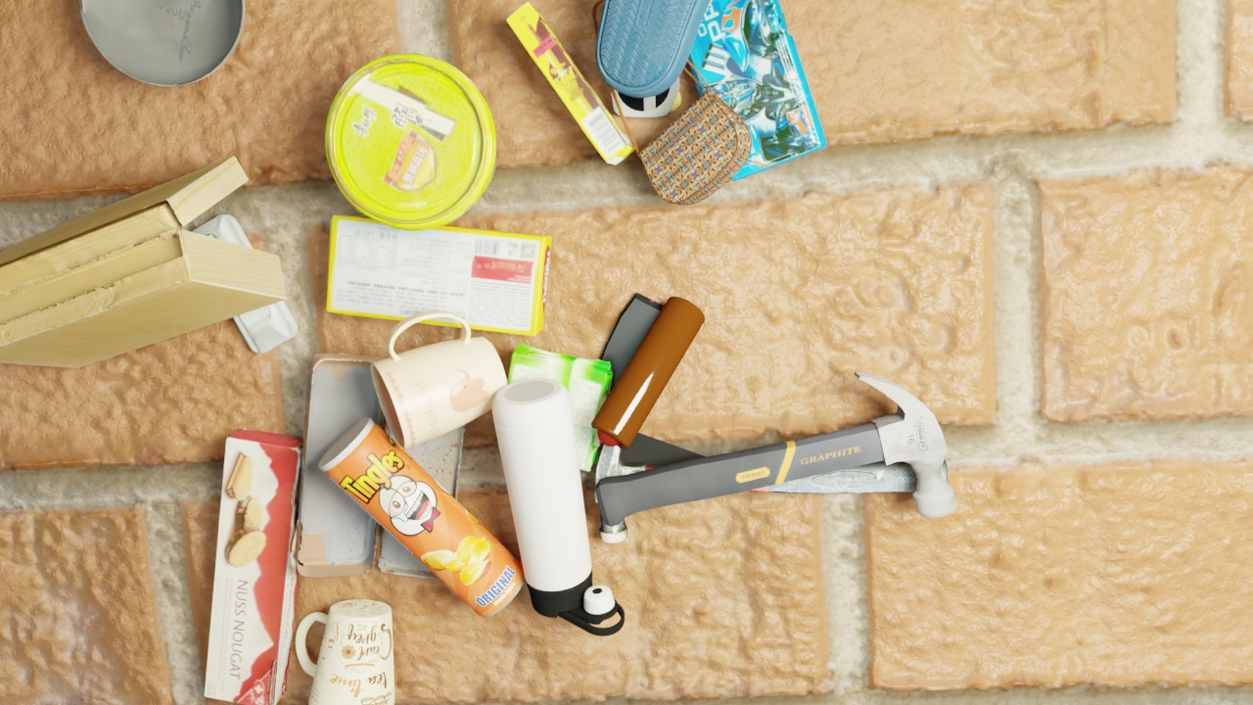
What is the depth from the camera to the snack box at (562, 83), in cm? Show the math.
Opposite edges: (516, 10), (624, 159)
Real size parallel to the image plane ≈ 16.3 cm
Size in pixels = √((624 - 516)² + (159 - 10)²) = 184 px
Focal length ≈ 900 px
Distance from the camera = focal length · real size / size in pixels = 900 · 16.3 / 184 = 79.7 cm
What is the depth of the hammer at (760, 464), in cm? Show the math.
Opposite edges: (596, 491), (948, 479)
Real size parallel to the image plane ≈ 31.7 cm
Size in pixels = √((948 - 596)² + (491 - 479)²) = 352 px
Distance from the camera = focal length · real size / size in pixels = 900 · 31.7 / 352 = 81.1 cm
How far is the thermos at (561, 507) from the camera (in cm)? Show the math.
Opposite edges: (523, 380), (590, 633)
Real size parallel to the image plane ≈ 23.6 cm
Size in pixels = √((590 - 523)² + (633 - 380)²) = 262 px
Distance from the camera = focal length · real size / size in pixels = 900 · 23.6 / 262 = 81.1 cm
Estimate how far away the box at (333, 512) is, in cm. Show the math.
Opposite edges: (354, 356), (354, 575)
Real size parallel to the image plane ≈ 21.1 cm
Size in pixels = 575 - 356 = 219 px
Distance from the camera = focal length · real size / size in pixels = 900 · 21.1 / 219 = 86.7 cm
